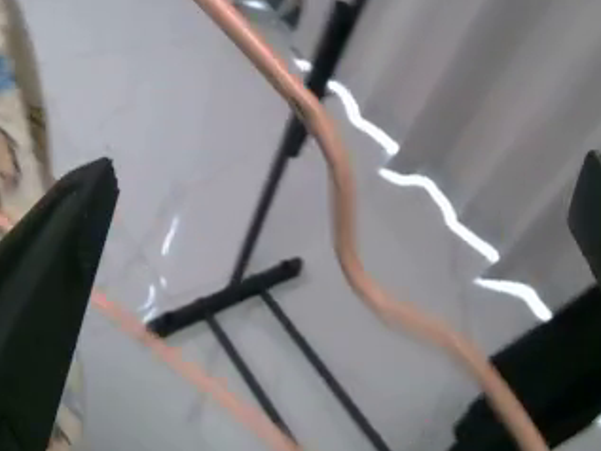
true distance the surface at column 224, row 201 to the surface at column 74, row 88: 1.7 feet
the surface at column 512, row 127 observed depth: 5.0 feet
the surface at column 529, row 154 range from camera: 5.0 feet
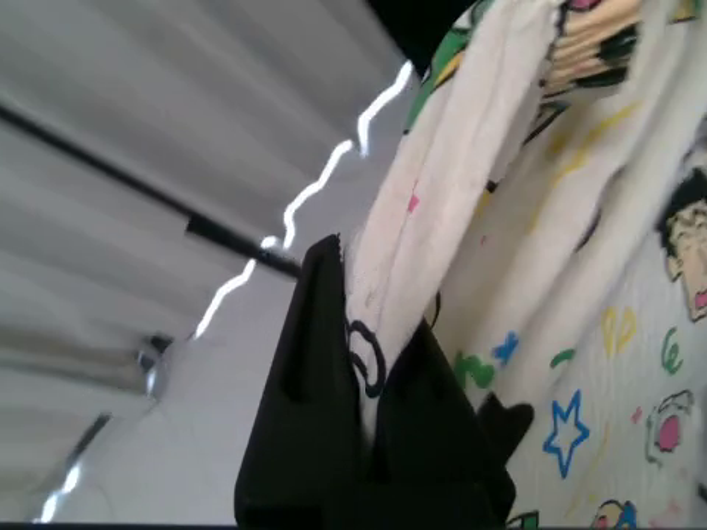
true distance the surface at column 56, row 109 to the surface at column 149, row 480: 4.3 feet
the surface at column 148, row 414 observed depth: 5.9 feet
the surface at column 149, row 480 range from camera: 5.5 feet
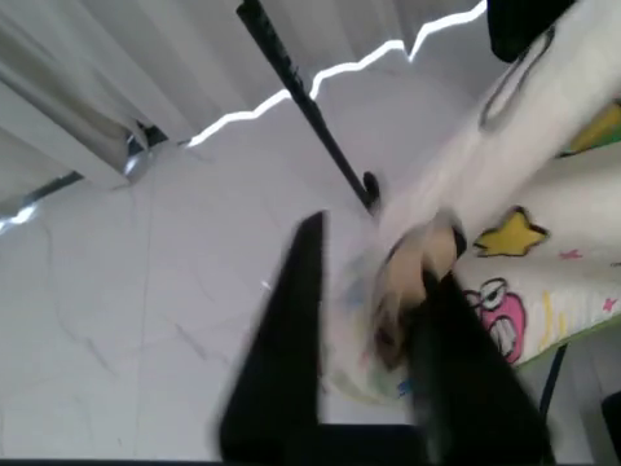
true distance the surface at column 79, row 315 to the surface at column 53, row 51: 3.0 feet
the surface at column 79, row 315 observed depth: 5.1 feet
the surface at column 79, row 229 range from camera: 5.8 feet
